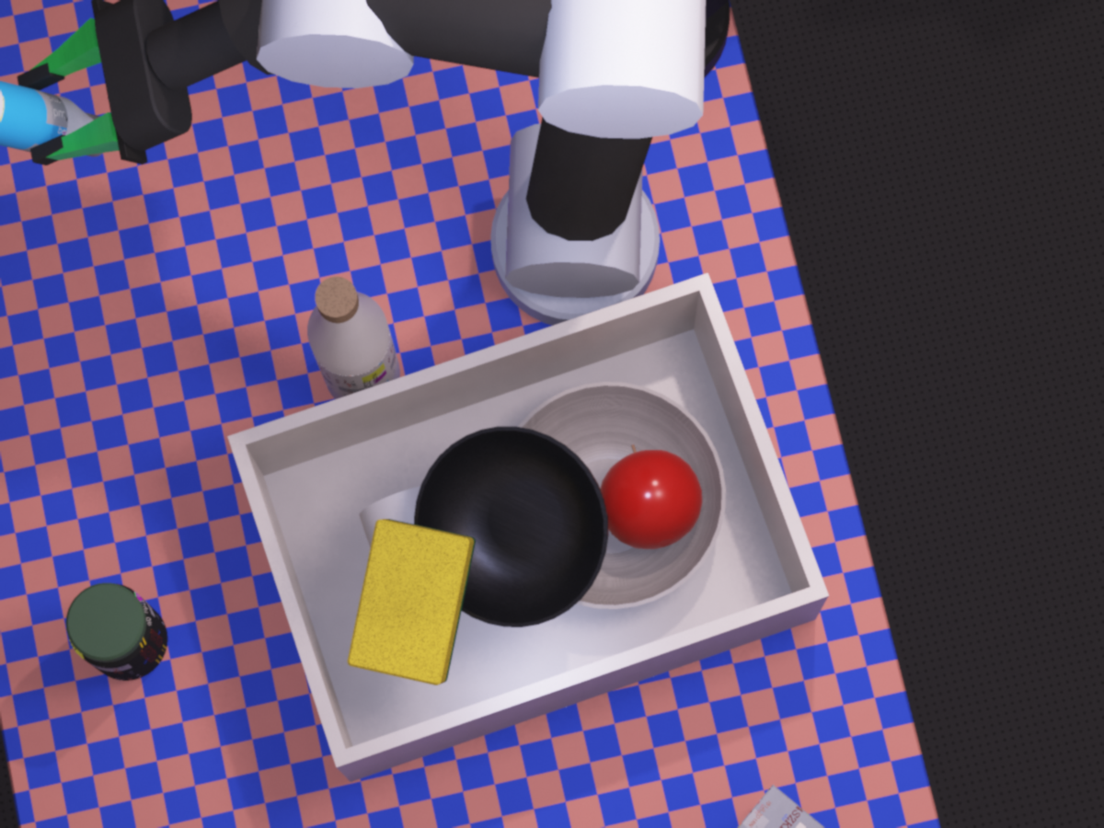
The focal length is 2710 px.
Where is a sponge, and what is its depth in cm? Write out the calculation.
Position in the image: (411, 602)
Edge pixels: (396, 675), (426, 527)
Apparent size = sqrt((426 - 396)^2 + (675 - 527)^2) = 151 px
Physical size: about 11.0 cm
Depth = focal length * physical size / apparent size = 2710 * 11.0 / 151 = 197.4 cm
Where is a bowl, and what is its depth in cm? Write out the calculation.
Position in the image: (518, 523)
Edge pixels: (468, 435), (565, 611)
Apparent size = sqrt((565 - 468)^2 + (611 - 435)^2) = 201 px
Physical size: about 14.8 cm
Depth = focal length * physical size / apparent size = 2710 * 14.8 / 201 = 199.5 cm
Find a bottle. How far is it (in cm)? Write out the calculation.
Position in the image: (37, 117)
Edge pixels: (38, 143), (51, 94)
Apparent size = sqrt((51 - 38)^2 + (143 - 94)^2) = 51 px
Physical size: about 3.6 cm
Depth = focal length * physical size / apparent size = 2710 * 3.6 / 51 = 191.3 cm
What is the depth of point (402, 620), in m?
1.99
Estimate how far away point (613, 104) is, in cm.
166.5
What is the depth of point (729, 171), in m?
2.19
